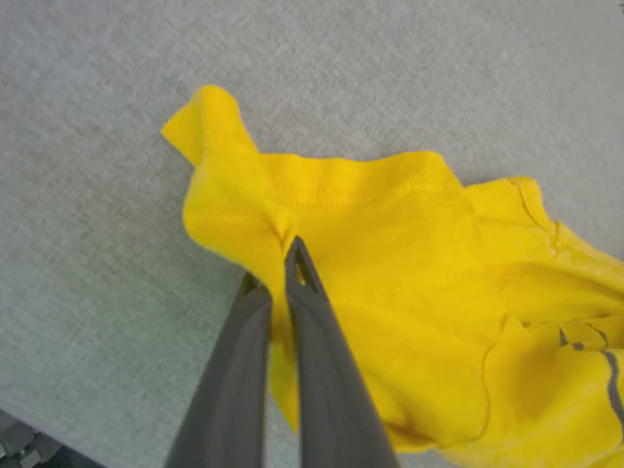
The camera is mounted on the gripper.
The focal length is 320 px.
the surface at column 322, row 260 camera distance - 0.112m
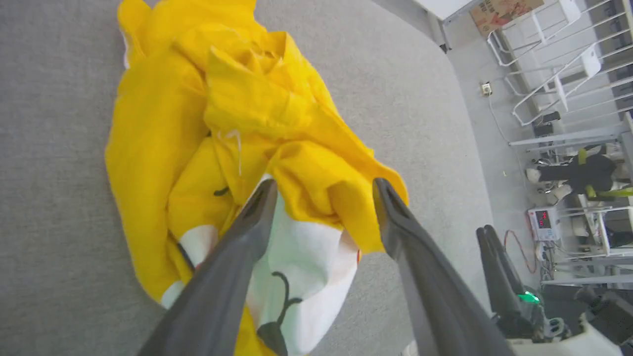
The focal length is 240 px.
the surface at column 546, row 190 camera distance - 2.564m
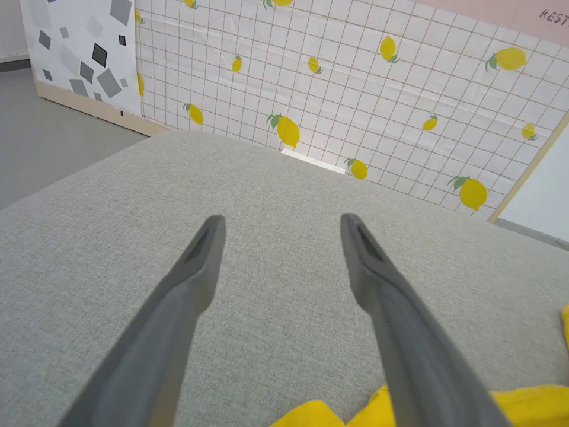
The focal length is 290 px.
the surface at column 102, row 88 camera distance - 1.048m
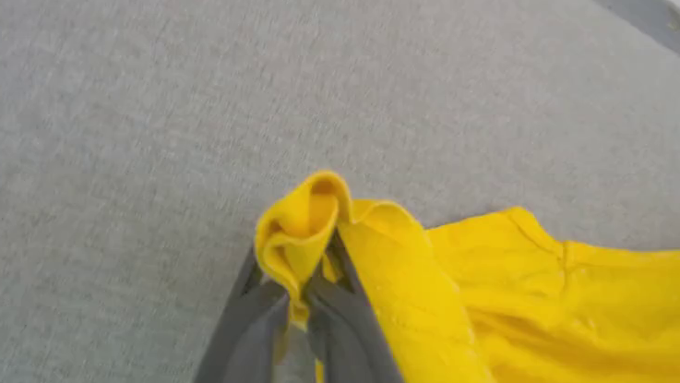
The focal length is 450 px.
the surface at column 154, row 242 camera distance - 0.161m
